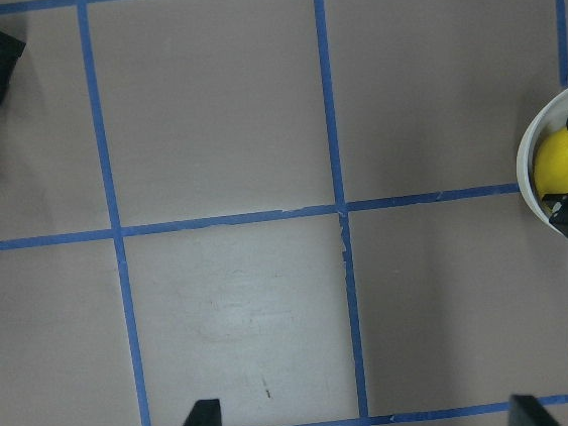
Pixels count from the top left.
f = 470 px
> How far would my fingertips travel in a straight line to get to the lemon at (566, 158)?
375 mm
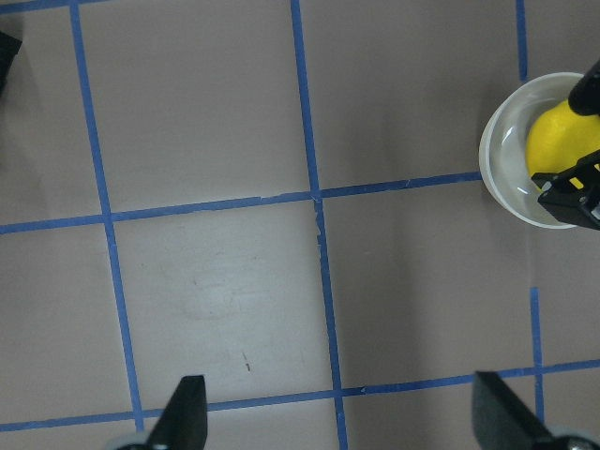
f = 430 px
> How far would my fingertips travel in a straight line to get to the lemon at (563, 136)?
364 mm
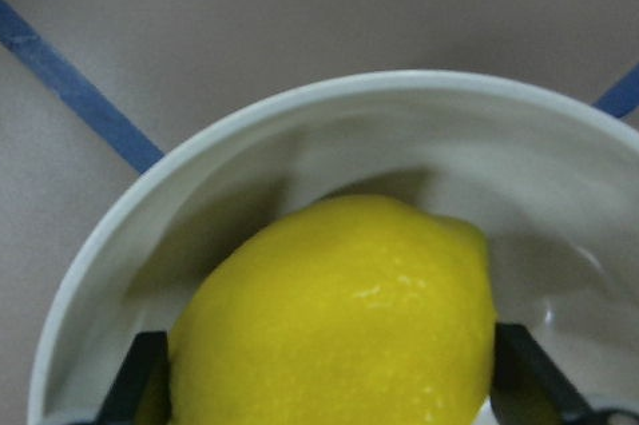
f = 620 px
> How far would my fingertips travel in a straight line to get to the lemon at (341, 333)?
31 mm
